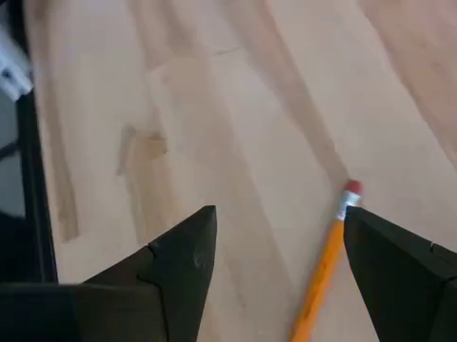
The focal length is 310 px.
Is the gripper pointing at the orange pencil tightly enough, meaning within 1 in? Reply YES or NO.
NO
